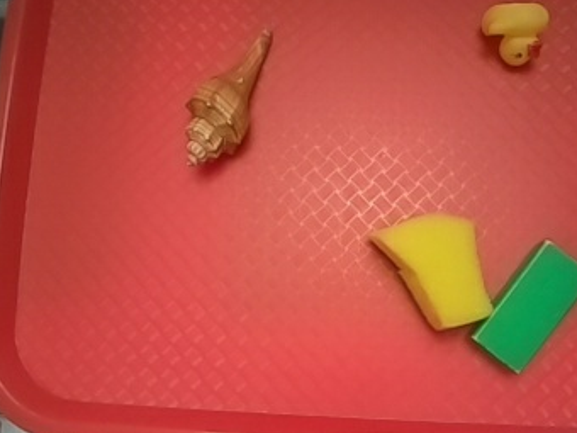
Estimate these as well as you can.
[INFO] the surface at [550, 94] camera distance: 11.8 inches
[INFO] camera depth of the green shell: Not in view
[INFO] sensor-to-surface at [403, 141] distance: 11.9 inches
